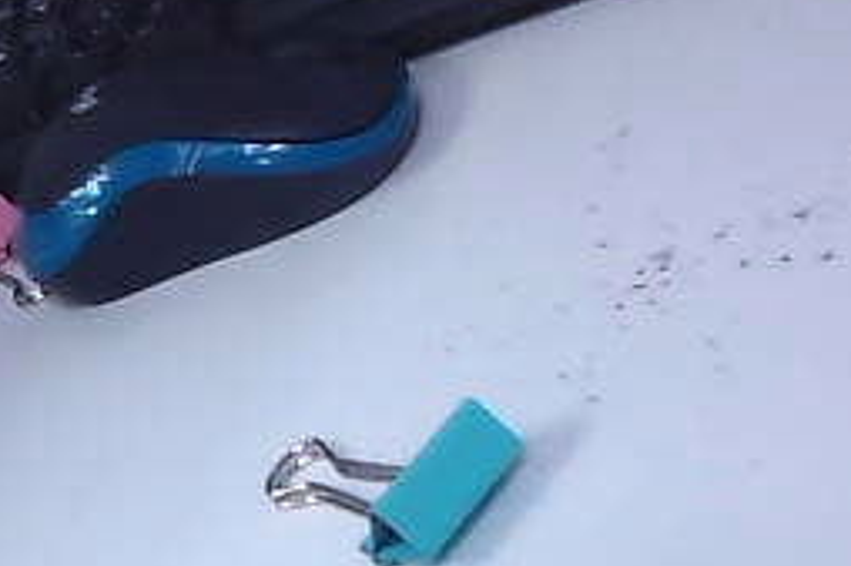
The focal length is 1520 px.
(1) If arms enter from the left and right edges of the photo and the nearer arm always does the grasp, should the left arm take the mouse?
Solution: yes
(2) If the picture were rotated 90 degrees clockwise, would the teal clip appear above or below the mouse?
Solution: below
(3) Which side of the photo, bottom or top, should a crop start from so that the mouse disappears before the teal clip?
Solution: top
